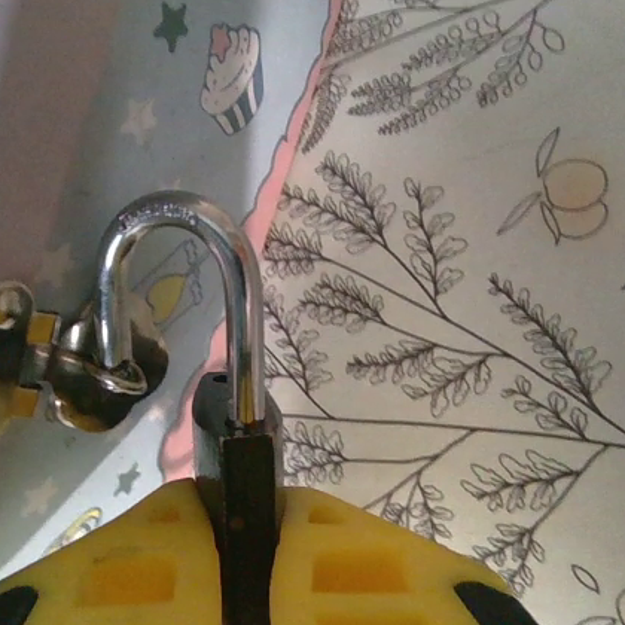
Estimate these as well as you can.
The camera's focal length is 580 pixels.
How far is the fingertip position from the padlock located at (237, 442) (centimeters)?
2.4

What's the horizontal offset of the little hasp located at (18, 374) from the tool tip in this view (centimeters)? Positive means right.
-3.0

